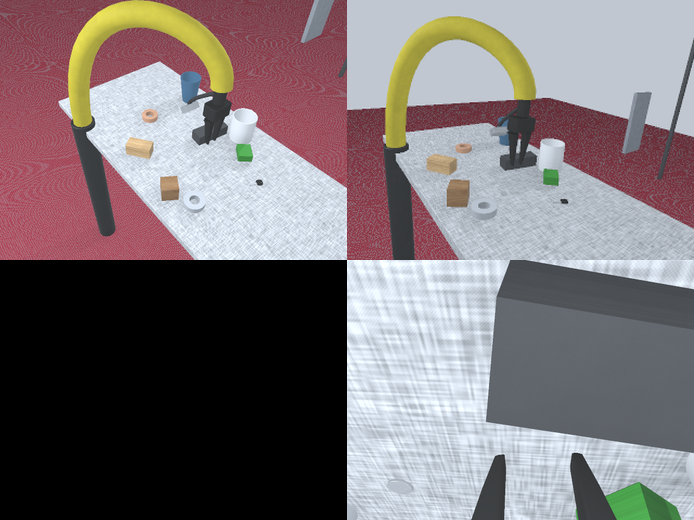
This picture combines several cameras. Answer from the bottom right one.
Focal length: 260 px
Prompt: remaining end effector advance to the coin near [400, 486]? Reply in plain English.
Response: Approximately 0.04m.

Prompt: Could you work out how far sideways the hand has to go to line up with the coin near [400, 486]? Reply in plain English.
Response: Should be 0.10m left.

